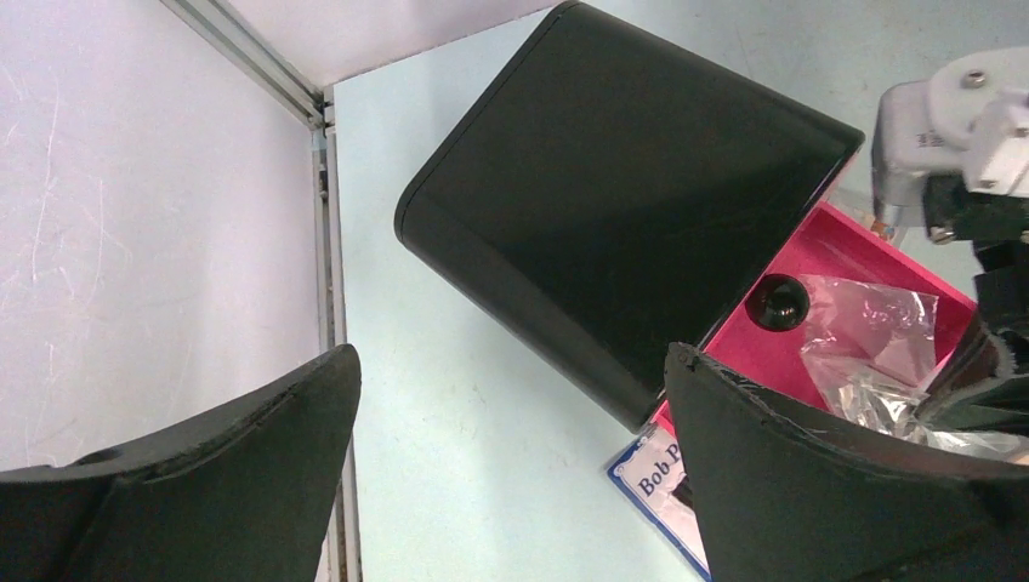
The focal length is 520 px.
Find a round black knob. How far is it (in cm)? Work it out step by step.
Location: (777, 301)
Edges: (763, 328), (796, 280)
Apparent size = sqrt((796 - 763)^2 + (328 - 280)^2) = 58 px
Real size: about 2.9 cm
Depth = focal length * real size / apparent size = 520 * 2.9 / 58 = 26.0 cm
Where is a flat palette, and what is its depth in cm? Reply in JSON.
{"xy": [631, 194], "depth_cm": 27.4}
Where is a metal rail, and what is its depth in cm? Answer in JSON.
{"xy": [325, 243], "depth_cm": 58.6}
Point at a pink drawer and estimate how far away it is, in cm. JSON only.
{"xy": [848, 249], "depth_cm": 32.7}
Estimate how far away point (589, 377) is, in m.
0.268
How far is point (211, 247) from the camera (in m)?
0.454
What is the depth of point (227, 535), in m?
0.081
